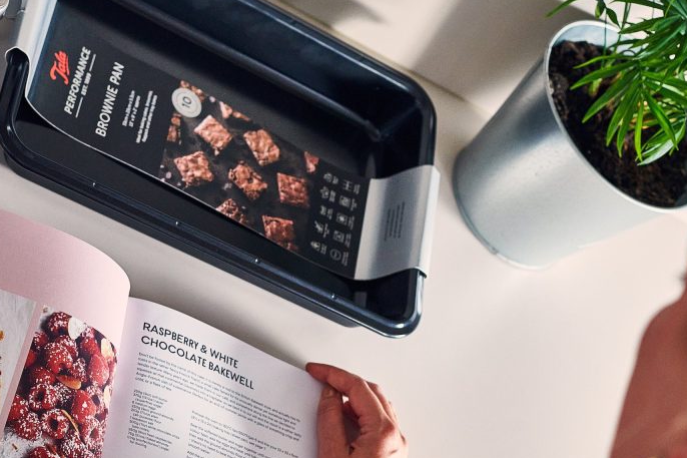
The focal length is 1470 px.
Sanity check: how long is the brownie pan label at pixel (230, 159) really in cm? 33.2 centimeters.
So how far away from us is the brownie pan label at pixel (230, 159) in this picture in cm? 113.4 centimeters.
